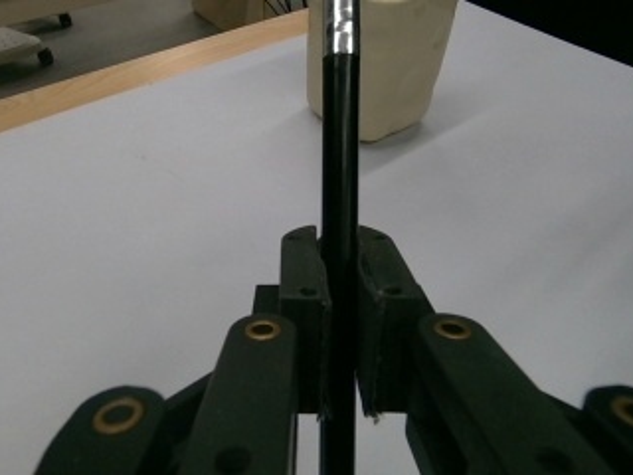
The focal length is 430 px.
- Who is nearer to the camera, the spot at [232, 123] or the spot at [218, 284]? Tell me briefly.
- That would be the spot at [218, 284].
- The spot at [180, 238] closer than 10 centimeters to the lens? True or false?
- false
- Compare the depth of the spot at [99, 129] and the spot at [539, 317]; which is closer to the camera? Tell me briefly.
- The spot at [539, 317] is in front.
